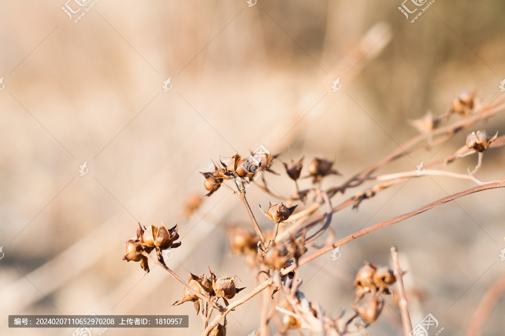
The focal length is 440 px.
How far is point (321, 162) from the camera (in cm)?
26.6
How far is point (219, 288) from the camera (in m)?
0.184
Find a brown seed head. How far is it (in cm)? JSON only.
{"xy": [161, 237], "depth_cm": 19.0}
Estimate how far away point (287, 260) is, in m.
0.169
